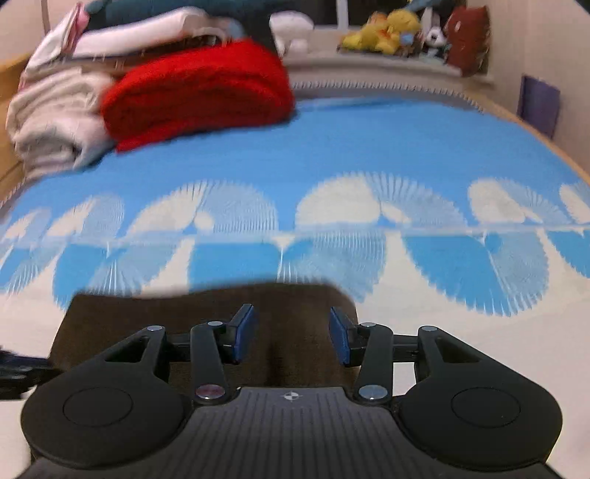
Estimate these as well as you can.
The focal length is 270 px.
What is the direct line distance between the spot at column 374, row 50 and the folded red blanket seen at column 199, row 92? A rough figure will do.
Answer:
99 cm.
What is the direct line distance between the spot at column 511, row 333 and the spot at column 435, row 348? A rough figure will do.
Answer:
27 cm.
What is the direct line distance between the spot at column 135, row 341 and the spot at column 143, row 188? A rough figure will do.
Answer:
57 cm.
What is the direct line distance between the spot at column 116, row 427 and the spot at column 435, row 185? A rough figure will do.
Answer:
53 cm.
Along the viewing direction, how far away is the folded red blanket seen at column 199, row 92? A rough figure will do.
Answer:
62 cm.
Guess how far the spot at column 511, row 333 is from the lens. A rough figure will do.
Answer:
24 cm.
